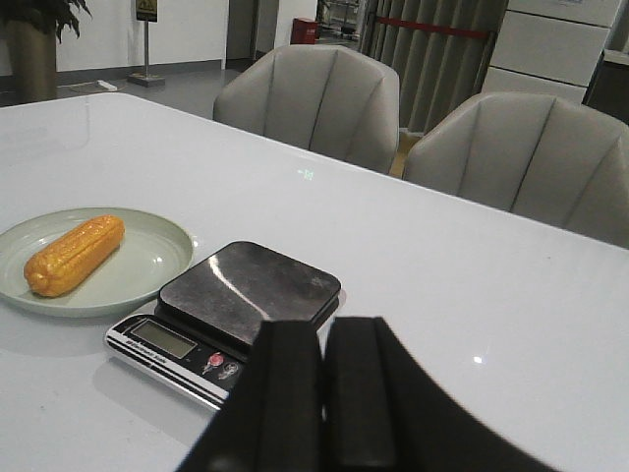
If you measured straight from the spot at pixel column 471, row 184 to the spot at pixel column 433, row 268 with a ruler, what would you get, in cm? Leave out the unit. 55.7
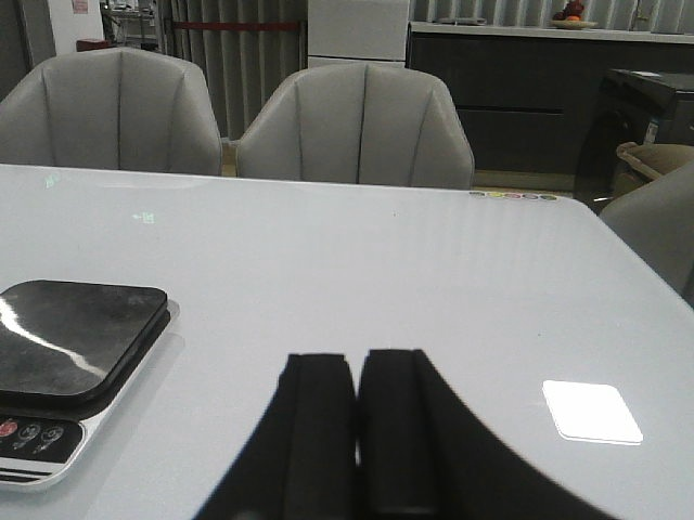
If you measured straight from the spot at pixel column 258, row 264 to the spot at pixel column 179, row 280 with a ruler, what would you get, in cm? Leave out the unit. 8.6
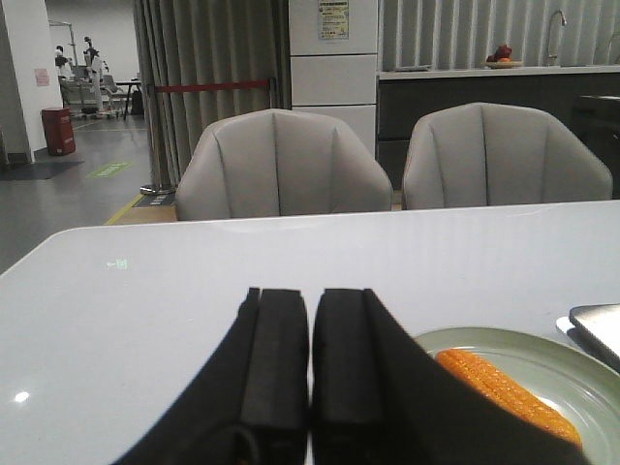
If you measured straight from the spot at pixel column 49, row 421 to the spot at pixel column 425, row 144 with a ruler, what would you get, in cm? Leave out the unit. 96.8
